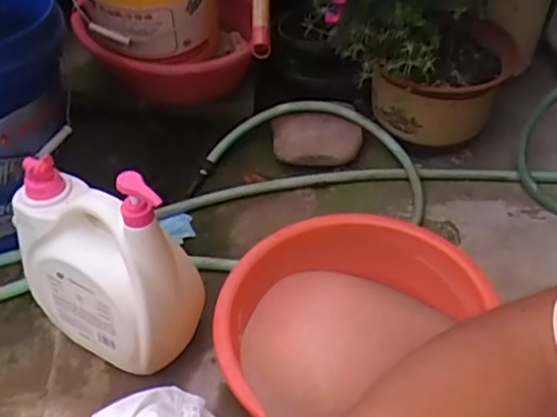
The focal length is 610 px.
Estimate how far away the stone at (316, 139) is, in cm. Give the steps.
Endpoints: (272, 139), (362, 139)
Actual size: about 17.2 cm
Apparent size = 362 - 272 = 90 px
Depth = focal length * actual size / apparent size = 610 * 17.2 / 90 = 116.6 cm
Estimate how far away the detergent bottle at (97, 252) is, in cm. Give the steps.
Endpoints: (46, 156), (155, 373)
Actual size: about 31.3 cm
Apparent size = sqrt((155 - 46)^2 + (373 - 156)^2) = 243 px
Depth = focal length * actual size / apparent size = 610 * 31.3 / 243 = 78.6 cm
